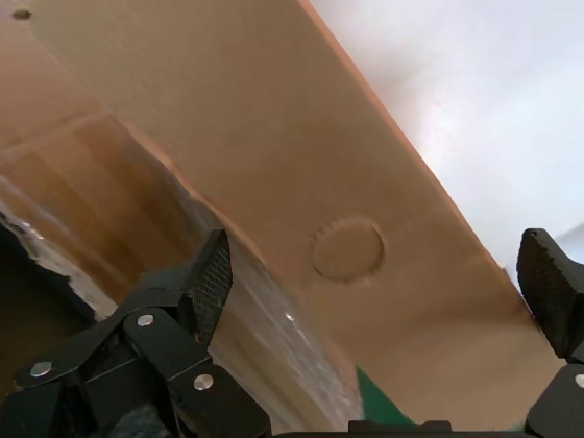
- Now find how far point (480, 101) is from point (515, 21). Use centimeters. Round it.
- 6 centimeters
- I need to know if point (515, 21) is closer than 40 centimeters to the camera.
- Yes
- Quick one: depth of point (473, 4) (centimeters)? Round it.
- 31 centimeters
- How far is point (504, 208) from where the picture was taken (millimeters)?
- 371 millimeters
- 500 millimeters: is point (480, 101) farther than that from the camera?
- No
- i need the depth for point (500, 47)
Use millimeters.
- 318 millimeters
